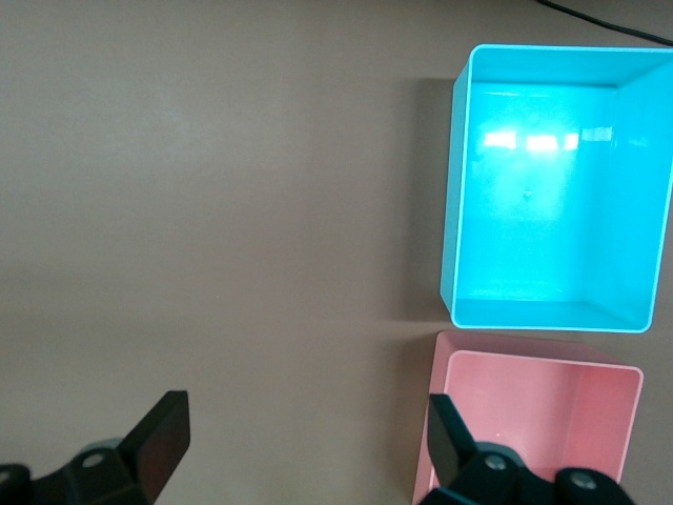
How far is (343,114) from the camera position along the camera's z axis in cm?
54.1

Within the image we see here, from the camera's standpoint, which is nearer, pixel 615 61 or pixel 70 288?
pixel 615 61

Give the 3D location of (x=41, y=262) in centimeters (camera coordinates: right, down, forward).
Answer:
(-42.4, 1.2, 57.4)

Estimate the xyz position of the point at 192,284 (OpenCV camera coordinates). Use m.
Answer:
(-0.208, 0.043, 0.577)

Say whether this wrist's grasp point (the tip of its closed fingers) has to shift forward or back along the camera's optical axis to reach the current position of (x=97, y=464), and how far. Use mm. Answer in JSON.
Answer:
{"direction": "back", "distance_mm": 60}

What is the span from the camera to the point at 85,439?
0.61 metres

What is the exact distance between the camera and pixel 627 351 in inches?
22.92

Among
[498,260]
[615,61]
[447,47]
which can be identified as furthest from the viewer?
[498,260]

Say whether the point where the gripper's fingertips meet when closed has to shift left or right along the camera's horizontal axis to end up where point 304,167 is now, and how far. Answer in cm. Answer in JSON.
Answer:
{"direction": "left", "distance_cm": 3.6}

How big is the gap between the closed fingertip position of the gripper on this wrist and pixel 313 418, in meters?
0.48

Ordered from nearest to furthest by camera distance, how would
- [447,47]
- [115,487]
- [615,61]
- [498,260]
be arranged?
[115,487] < [615,61] < [447,47] < [498,260]

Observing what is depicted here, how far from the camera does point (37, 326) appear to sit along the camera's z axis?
58.8 cm

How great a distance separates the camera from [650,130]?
18.75 inches

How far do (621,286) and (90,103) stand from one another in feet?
2.41

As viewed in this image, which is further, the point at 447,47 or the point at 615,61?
the point at 447,47

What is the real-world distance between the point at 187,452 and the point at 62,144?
479mm

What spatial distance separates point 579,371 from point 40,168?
815mm

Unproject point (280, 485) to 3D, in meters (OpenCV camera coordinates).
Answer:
(-0.091, 0.356, 0.622)

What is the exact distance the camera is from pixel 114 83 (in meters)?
0.54

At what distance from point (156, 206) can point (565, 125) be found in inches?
22.33

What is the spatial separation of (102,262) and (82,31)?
307mm

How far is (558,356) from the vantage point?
0.50m

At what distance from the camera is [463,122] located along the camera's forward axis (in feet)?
1.54

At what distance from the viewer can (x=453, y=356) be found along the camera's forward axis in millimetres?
493

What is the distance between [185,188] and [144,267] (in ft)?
0.42

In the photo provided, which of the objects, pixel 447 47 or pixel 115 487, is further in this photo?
pixel 447 47

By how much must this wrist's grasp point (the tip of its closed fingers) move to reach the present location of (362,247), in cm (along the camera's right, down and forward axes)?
(4.3, -6.9, 40.5)
